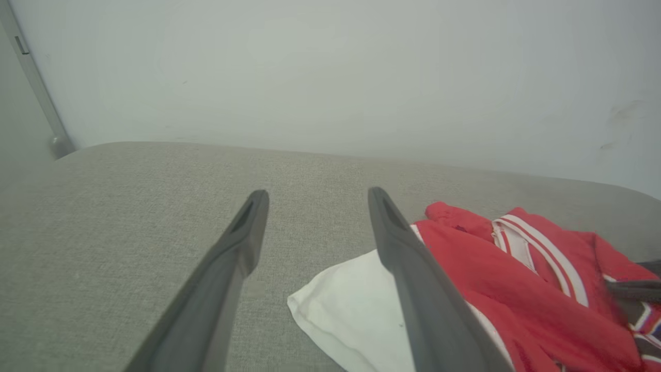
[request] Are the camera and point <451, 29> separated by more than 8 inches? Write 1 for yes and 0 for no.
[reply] 1
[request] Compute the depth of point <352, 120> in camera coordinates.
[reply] It's 23.4 inches away.
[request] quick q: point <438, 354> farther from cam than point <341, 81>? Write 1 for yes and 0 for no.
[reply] 0
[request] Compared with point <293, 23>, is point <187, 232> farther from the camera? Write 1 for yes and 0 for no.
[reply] 0
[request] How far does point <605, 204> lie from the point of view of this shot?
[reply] Looks like 15.3 inches.
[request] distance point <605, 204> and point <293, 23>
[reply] Around 25.1 inches, point to point.
